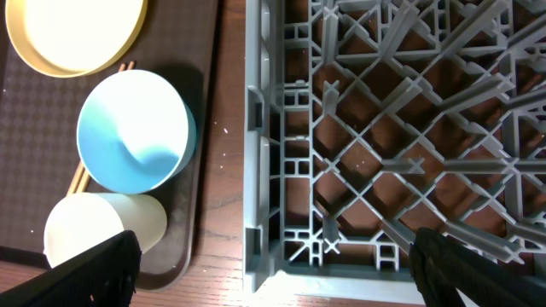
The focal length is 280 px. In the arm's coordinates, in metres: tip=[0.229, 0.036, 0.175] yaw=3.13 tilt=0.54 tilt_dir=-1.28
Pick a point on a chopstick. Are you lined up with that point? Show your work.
Chopstick: pixel (80, 180)
Where the gripper would land: (303, 203)
Error right in the picture ≈ -0.260 m
Error up in the picture ≈ 0.020 m
Picture right, in the arm's axes = (cos(yaw), sin(yaw)) = (cos(3.13), sin(3.13)) = (-1.000, 0.012)
Picture up, in the arm's axes = (-sin(yaw), cos(yaw)) = (-0.012, -1.000)
Move = error right × picture right + error up × picture up = -0.260 × (-1.000, 0.012) + 0.020 × (-0.012, -1.000) = (0.260, -0.023) m
Target = tip + move = (0.229, 0.036) + (0.260, -0.023) = (0.489, 0.013) m
Length of the move = √(0.260² + (-0.023)²) = 0.261 m
Lined up (within 0.02 m)? 0.261 ≥ 0.02, so no
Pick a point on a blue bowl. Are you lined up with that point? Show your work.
Blue bowl: pixel (137, 131)
Where the gripper would land: (303, 203)
Error right in the picture ≈ -0.185 m
Error up in the picture ≈ 0.075 m
Picture right, in the arm's axes = (cos(yaw), sin(yaw)) = (cos(3.13), sin(3.13)) = (-1.000, 0.012)
Picture up, in the arm's axes = (-sin(yaw), cos(yaw)) = (-0.012, -1.000)
Move = error right × picture right + error up × picture up = -0.185 × (-1.000, 0.012) + 0.075 × (-0.012, -1.000) = (0.184, -0.077) m
Target = tip + move = (0.229, 0.036) + (0.184, -0.077) = (0.413, -0.041) m
Length of the move = √(0.184² + (-0.077)²) = 0.199 m
Lined up (within 0.02 m)? 0.199 ≥ 0.02, so no
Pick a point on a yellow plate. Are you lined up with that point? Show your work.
Yellow plate: pixel (72, 35)
Where the gripper would land: (303, 203)
Error right in the picture ≈ -0.278 m
Error up in the picture ≈ 0.195 m
Picture right, in the arm's axes = (cos(yaw), sin(yaw)) = (cos(3.13), sin(3.13)) = (-1.000, 0.012)
Picture up, in the arm's axes = (-sin(yaw), cos(yaw)) = (-0.012, -1.000)
Move = error right × picture right + error up × picture up = -0.278 × (-1.000, 0.012) + 0.195 × (-0.012, -1.000) = (0.276, -0.198) m
Target = tip + move = (0.229, 0.036) + (0.276, -0.198) = (0.505, -0.162) m
Length of the move = √(0.276² + (-0.198)²) = 0.340 m
Lined up (within 0.02 m)? 0.340 ≥ 0.02, so no
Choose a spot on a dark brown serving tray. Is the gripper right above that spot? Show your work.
Dark brown serving tray: pixel (43, 99)
Where the gripper would land: (303, 203)
Error right in the picture ≈ -0.319 m
Error up in the picture ≈ 0.118 m
Picture right, in the arm's axes = (cos(yaw), sin(yaw)) = (cos(3.13), sin(3.13)) = (-1.000, 0.012)
Picture up, in the arm's axes = (-sin(yaw), cos(yaw)) = (-0.012, -1.000)
Move = error right × picture right + error up × picture up = -0.319 × (-1.000, 0.012) + 0.118 × (-0.012, -1.000) = (0.318, -0.122) m
Target = tip + move = (0.229, 0.036) + (0.318, -0.122) = (0.547, -0.086) m
Length of the move = √(0.318² + (-0.122)²) = 0.341 m
Lined up (within 0.02 m)? 0.341 ≥ 0.02, so no
